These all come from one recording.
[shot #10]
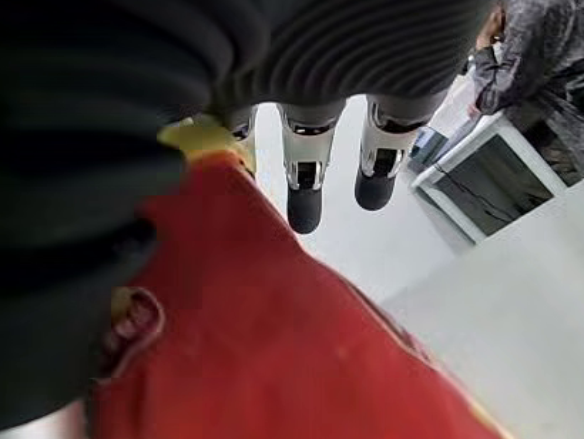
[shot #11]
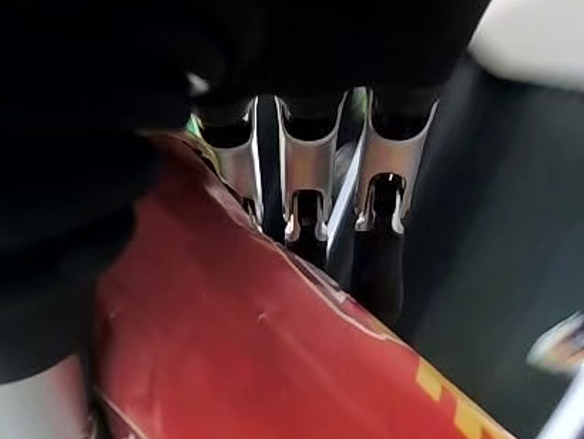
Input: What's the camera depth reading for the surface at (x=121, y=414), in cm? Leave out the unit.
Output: 7.9
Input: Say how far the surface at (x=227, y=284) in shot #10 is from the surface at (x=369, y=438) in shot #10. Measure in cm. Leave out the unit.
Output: 4.9
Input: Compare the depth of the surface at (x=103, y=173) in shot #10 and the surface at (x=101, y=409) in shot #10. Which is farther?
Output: surface at (x=101, y=409) in shot #10
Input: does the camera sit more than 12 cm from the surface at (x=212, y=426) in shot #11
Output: No.
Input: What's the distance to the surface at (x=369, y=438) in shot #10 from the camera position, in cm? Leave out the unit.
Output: 10.0
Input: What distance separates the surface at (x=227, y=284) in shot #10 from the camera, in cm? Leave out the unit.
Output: 9.9
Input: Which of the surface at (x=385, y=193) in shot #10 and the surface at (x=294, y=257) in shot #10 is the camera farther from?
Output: surface at (x=385, y=193) in shot #10
